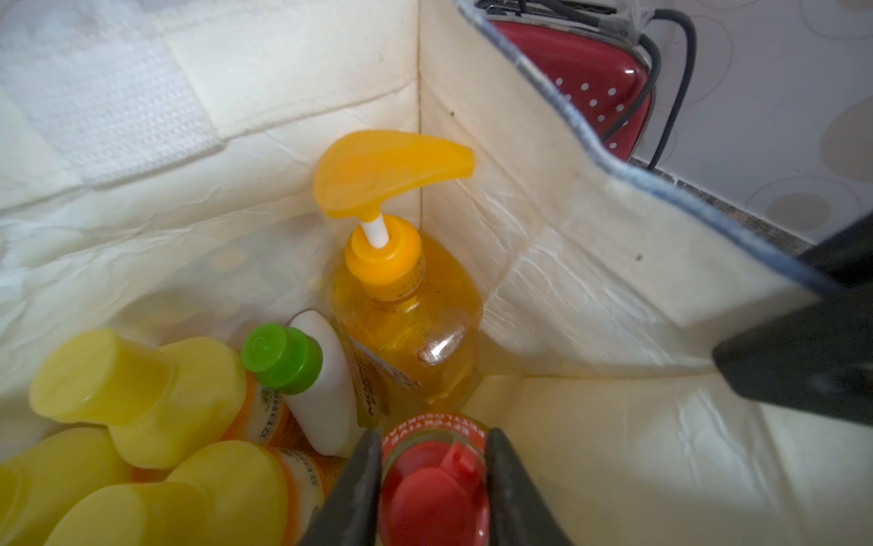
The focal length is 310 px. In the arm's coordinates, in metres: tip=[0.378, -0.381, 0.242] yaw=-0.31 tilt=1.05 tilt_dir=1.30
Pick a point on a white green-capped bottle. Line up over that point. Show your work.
White green-capped bottle: at (322, 378)
Going straight down, the gripper lands at: (433, 445)
Gap right in the picture ≈ -0.064 m
Gap up in the picture ≈ 0.037 m
Picture right, in the arm's axes = (cos(yaw), sin(yaw)) = (cos(-0.31), sin(-0.31)) = (0.952, -0.305)
Picture up, in the arm's axes = (-sin(yaw), cos(yaw)) = (0.305, 0.952)
Move = gap right × picture right + gap up × picture up = -0.064 × (0.952, -0.305) + 0.037 × (0.305, 0.952) = (-0.050, 0.055) m
Target = tip + move = (0.378, -0.381) + (-0.050, 0.055) = (0.328, -0.326) m
Length of the move = √((-0.050)² + 0.055²) = 0.074 m
Lined up before the move (within 0.02 m)? 0.074 ≥ 0.02, so no
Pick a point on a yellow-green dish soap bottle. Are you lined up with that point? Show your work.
Yellow-green dish soap bottle: at (432, 496)
Going straight down, the gripper lands at: (433, 445)
Gap right in the picture ≈ 0.001 m
Gap up in the picture ≈ -0.012 m
Picture right, in the arm's axes = (cos(yaw), sin(yaw)) = (cos(-0.31), sin(-0.31)) = (0.952, -0.305)
Picture up, in the arm's axes = (-sin(yaw), cos(yaw)) = (0.305, 0.952)
Move = gap right × picture right + gap up × picture up = 0.001 × (0.952, -0.305) + (-0.012) × (0.305, 0.952) = (-0.003, -0.012) m
Target = tip + move = (0.378, -0.381) + (-0.003, -0.012) = (0.375, -0.393) m
Length of the move = √((-0.003)² + (-0.012)²) = 0.012 m
Lined up (within 0.02 m)? 0.012 < 0.02, so yes
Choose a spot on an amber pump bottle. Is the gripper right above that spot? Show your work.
Amber pump bottle: at (406, 312)
Going straight down, the gripper lands at: (433, 445)
Gap right in the picture ≈ -0.016 m
Gap up in the picture ≈ 0.060 m
Picture right, in the arm's axes = (cos(yaw), sin(yaw)) = (cos(-0.31), sin(-0.31)) = (0.952, -0.305)
Picture up, in the arm's axes = (-sin(yaw), cos(yaw)) = (0.305, 0.952)
Move = gap right × picture right + gap up × picture up = -0.016 × (0.952, -0.305) + 0.060 × (0.305, 0.952) = (0.003, 0.062) m
Target = tip + move = (0.378, -0.381) + (0.003, 0.062) = (0.381, -0.319) m
Length of the move = √(0.003² + 0.062²) = 0.062 m
Lined up (within 0.02 m)? 0.062 ≥ 0.02, so no
